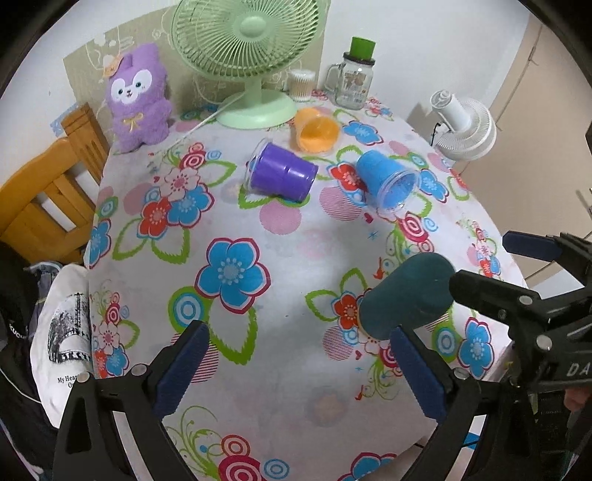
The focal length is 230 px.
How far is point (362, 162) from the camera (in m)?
0.30
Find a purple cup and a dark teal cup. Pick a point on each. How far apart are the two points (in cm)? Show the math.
Purple cup: pixel (283, 174), depth ≈ 26.3 cm
Dark teal cup: pixel (407, 296), depth ≈ 15.1 cm
Gap across the image ≈ 16.2 cm
Depth gap = 26.3 - 15.1 = 11.2 cm
Distance = sqrt(gap across the image^2 + depth gap^2) = sqrt(16.2^2 + 11.2^2) = 19.7 cm
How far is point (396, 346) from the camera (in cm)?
10.1
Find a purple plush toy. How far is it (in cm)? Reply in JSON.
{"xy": [139, 96], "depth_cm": 26.2}
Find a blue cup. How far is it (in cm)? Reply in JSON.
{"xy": [389, 181], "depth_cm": 26.0}
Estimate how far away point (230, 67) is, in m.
0.23
